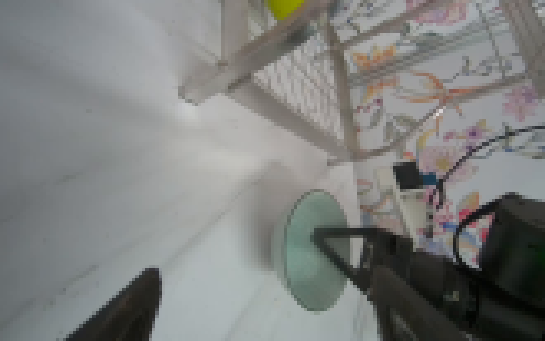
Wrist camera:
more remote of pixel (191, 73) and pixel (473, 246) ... Pixel (473, 246).
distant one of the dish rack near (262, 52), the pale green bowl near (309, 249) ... The pale green bowl.
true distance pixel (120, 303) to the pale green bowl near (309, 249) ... 24.7 centimeters.
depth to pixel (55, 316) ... 11.6 centimeters.
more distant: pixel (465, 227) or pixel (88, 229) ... Pixel (465, 227).
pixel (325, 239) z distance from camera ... 28.6 centimeters.
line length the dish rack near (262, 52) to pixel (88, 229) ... 15.5 centimeters.
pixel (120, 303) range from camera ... 7.4 centimeters.
